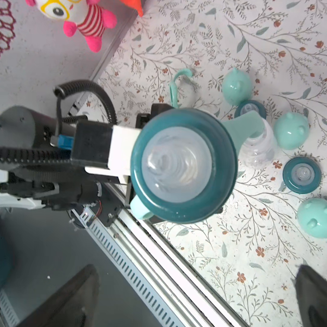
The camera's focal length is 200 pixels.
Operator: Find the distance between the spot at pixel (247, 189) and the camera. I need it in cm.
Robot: Around 40.9 cm
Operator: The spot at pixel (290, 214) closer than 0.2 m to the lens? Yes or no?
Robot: No
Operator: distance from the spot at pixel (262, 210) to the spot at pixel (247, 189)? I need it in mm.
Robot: Around 49 mm
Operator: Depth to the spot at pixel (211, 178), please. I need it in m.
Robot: Around 0.110 m
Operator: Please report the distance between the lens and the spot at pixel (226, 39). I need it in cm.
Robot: Around 48.3 cm
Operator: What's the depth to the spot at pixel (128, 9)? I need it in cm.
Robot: Around 63.2 cm
